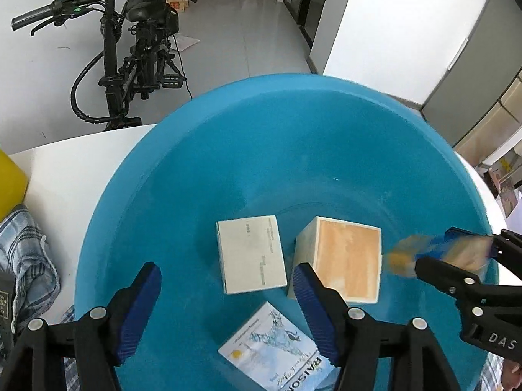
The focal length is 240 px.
If I push the bicycle from its left side, will it move away from the centre or toward the centre of the photo?
(a) away from the centre
(b) toward the centre
(b) toward the centre
Would the bicycle get closer to the centre if the camera's view shifted right?
(a) yes
(b) no
(b) no
